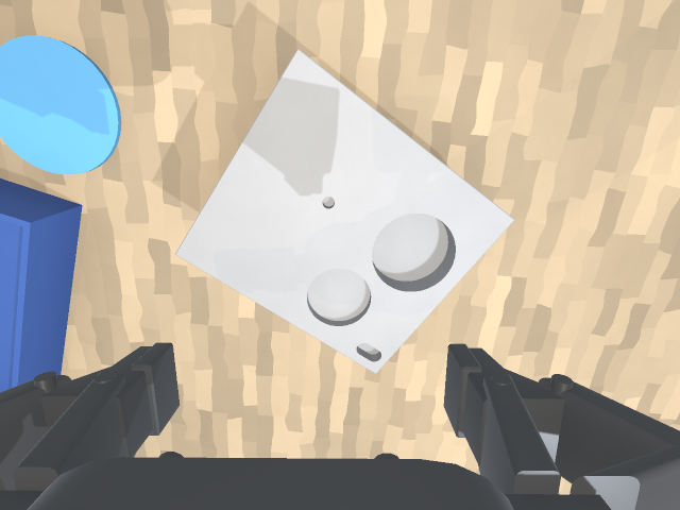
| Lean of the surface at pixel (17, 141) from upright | 90° |
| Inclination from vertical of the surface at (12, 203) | 0° |
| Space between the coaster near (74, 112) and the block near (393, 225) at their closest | 8 centimeters |
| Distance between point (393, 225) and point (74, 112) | 23 centimeters |
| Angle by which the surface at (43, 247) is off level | 90° |
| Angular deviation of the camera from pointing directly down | 20° |
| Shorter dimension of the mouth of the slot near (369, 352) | 1 centimeter |
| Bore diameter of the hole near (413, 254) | 5 centimeters |
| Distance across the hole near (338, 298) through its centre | 4 centimeters |
